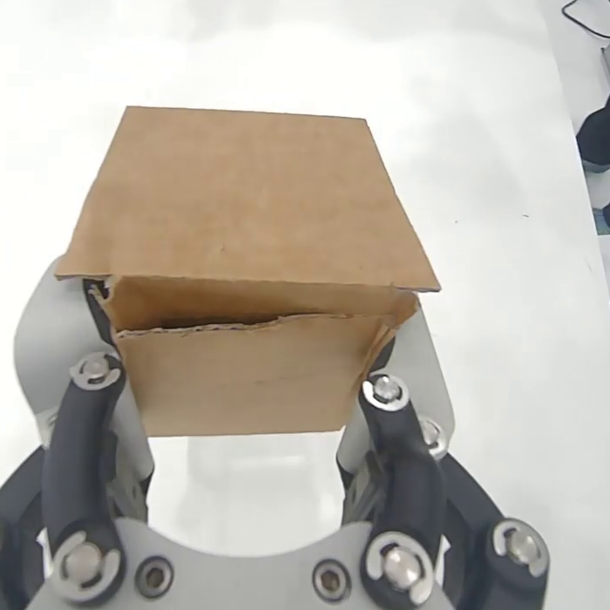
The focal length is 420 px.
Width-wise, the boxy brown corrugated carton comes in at 82mm.
